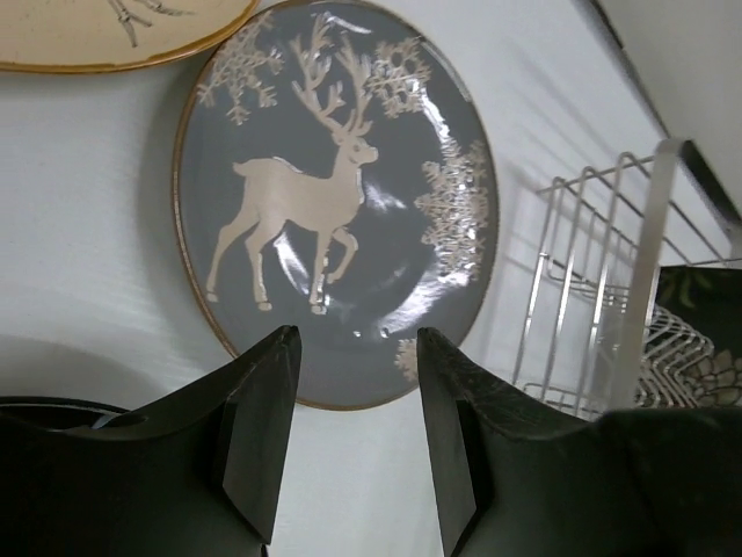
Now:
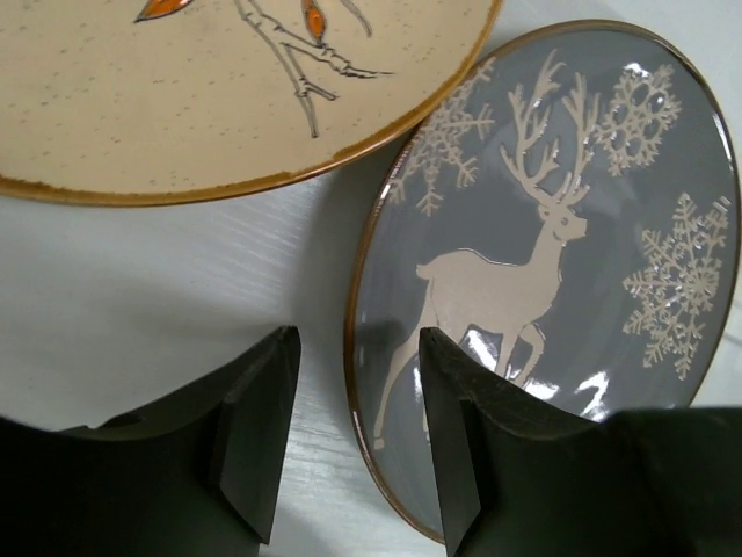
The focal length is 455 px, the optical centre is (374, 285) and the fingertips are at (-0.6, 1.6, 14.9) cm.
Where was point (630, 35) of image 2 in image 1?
[375, 11]
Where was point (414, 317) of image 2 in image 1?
[236, 205]
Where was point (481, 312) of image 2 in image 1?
[296, 212]
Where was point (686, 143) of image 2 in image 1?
[441, 99]
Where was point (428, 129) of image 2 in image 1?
[225, 53]
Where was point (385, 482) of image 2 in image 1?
[221, 332]
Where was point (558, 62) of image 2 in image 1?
[326, 24]
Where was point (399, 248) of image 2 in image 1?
[215, 146]
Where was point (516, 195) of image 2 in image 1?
[312, 122]
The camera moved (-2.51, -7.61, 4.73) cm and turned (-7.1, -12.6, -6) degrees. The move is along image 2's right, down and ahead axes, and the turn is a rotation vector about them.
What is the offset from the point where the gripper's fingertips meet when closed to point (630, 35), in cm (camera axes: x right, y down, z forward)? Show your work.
Match in image 1: (375, 11)
Lens distortion: small
With the camera's turn undone = (375, 11) rotated by (7.1, 12.6, 6) degrees = (518, -77)
Disparity in x = 518 - 630 = -112 px
Pixels from centre = 518 - 374 = 144 px
Depth = (focal length * move right - pixels from centre * move ahead) / disparity = (455 * (-2.51) - 144 * 4.73) / (-112) = (-1142.05 - 681.12) / (-112) = -1823.17 / (-112) = 16.3 cm
Right of the camera = (x - centre x) * depth / focal length = (630 - 374) * 16.3 / 455 = 9.2 cm
Down from the camera = (y - centre y) * depth / focal length = (35 - 285) * 16.3 / 455 = -9.0 cm
From the fingertips = (right, down, depth) - fingertips = (9.2, -9.0, 16.3) - (-0.6, 1.6, 14.9) = (9.8, -10.6, 1.4) cm
If I closed now, would that point be between the fingertips? no
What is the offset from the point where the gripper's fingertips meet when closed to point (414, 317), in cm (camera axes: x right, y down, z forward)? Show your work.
Match in image 1: (236, 205)
Lens distortion: small
With the camera's turn undone = (236, 205) rotated by (7.1, 12.6, 6) degrees = (349, 141)
Disparity in y = 141 - 317 = -176 px
Pixels from centre = 141 - 285 = -144 px
Depth = (focal length * move down - pixels from centre * move ahead) / disparity = (455 * (-7.61) - (-144) * 4.73) / (-176) = (-3462.55 - (-681.12)) / (-176) = -2781.43 / (-176) = 15.8 cm
Right of the camera = (x - centre x) * depth / focal length = (414 - 374) * 15.8 / 455 = 1.4 cm
Down from the camera = (y - centre y) * depth / focal length = (317 - 285) * 15.8 / 455 = 1.1 cm
From the fingertips = (right, down, depth) - fingertips = (1.4, 1.1, 15.8) - (-0.6, 1.6, 14.9) = (2.0, -0.5, 0.9) cm
If I closed now, would that point be between the fingertips? maybe
